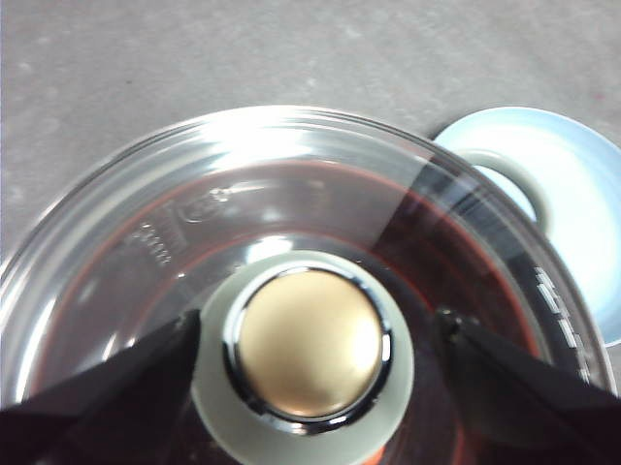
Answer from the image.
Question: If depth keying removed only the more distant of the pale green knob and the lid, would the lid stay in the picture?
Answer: no

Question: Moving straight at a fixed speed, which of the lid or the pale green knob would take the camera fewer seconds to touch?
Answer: the pale green knob

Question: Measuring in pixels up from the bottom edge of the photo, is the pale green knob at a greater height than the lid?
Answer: no

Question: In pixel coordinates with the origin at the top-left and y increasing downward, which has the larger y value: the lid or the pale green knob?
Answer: the pale green knob

